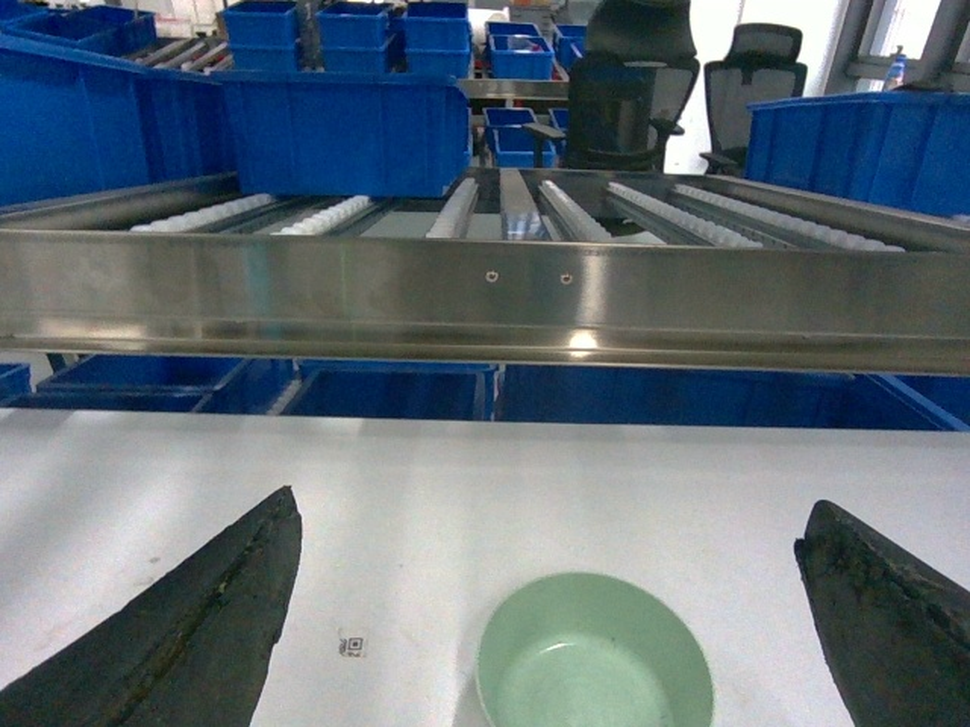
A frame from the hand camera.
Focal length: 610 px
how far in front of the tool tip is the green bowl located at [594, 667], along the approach Depth-wise, along the approach, the green bowl located at [594, 667] lies in front of the fingers by 14.5 centimetres.
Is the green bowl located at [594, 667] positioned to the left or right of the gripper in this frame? The side of the gripper that the green bowl located at [594, 667] is on is the right.
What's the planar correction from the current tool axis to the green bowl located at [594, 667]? The in-plane displacement from the gripper axis to the green bowl located at [594, 667] amounts to 4.5 centimetres to the right and 25.5 centimetres down.
